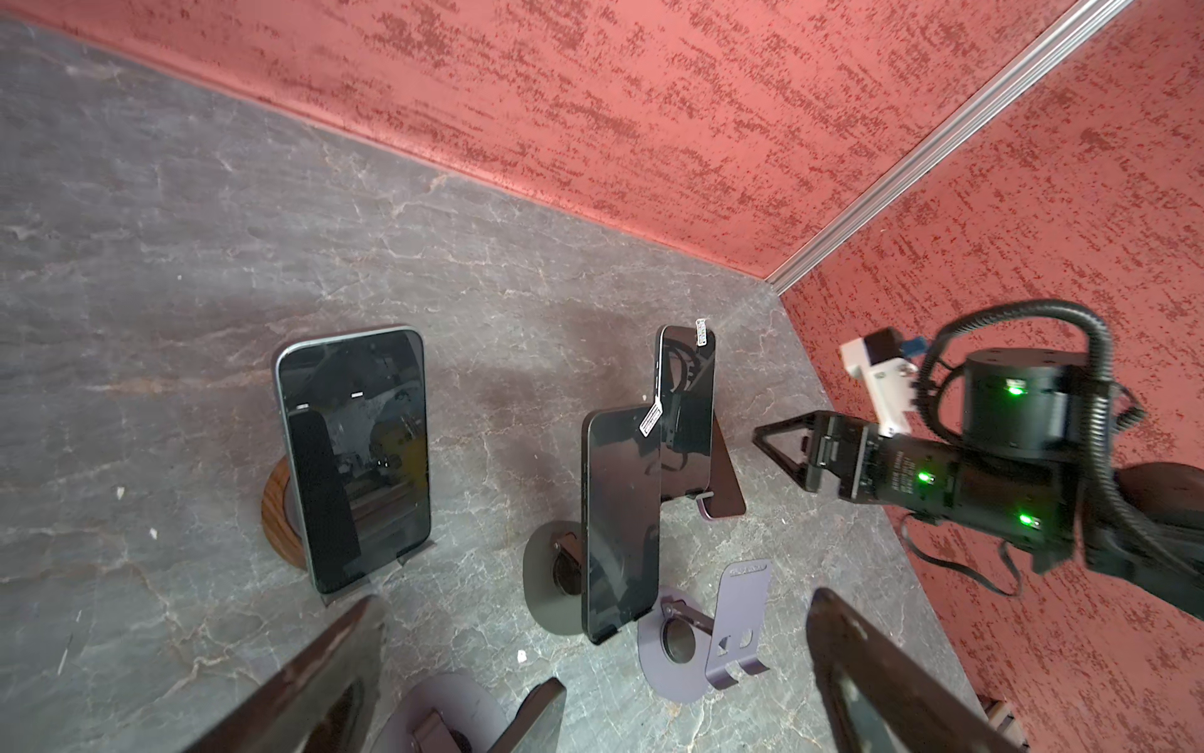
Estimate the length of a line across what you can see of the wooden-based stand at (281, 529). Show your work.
Actual span ≈ 5.5 cm
Endpoints: (271, 471), (287, 562)
Apparent span = √((287 − 271)² + (562 − 471)²) = 92 px
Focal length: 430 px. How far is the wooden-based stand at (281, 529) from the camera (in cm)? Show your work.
Distance from the camera = focal length × actual span / apparent span = 430 × 5.5 / 92 = 25.7 cm
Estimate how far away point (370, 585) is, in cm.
28.1
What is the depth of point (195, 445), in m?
0.268
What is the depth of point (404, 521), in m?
0.270
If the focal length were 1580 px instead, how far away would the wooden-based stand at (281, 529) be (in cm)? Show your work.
Distance from the camera = focal length × actual span / apparent span = 1580 × 5.5 / 92 = 94.5 cm
